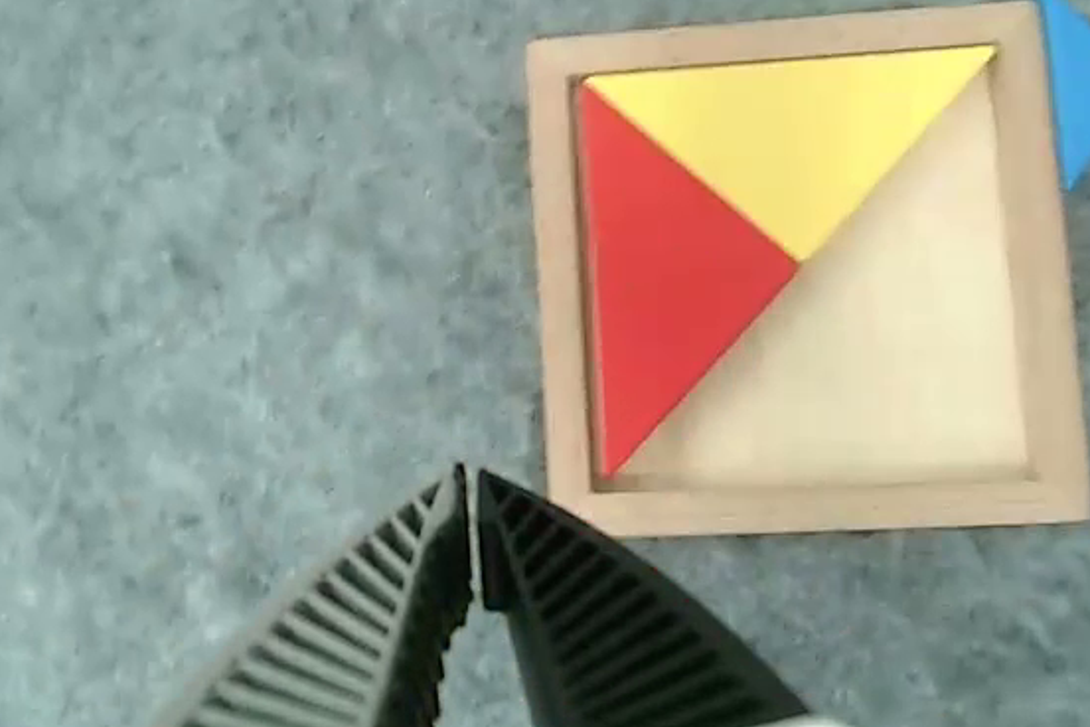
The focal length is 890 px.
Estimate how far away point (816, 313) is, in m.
0.199
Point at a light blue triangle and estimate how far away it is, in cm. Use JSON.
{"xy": [1087, 72], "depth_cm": 19.6}
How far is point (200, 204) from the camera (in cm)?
22.0
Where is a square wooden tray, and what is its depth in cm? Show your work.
Pixel: (1047, 301)
Edges: (539, 300), (1066, 259)
Size in the image = √((1066 − 539)² + (300 − 259)²) = 529 px
True size ≈ 11.5 cm
Depth = focal length × true size / size in the image = 890 × 11.5 / 529 = 19.3 cm
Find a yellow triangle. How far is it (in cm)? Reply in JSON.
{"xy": [790, 119], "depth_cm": 20.1}
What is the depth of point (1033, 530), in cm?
19.3
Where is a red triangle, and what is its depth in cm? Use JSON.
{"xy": [674, 281], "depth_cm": 20.0}
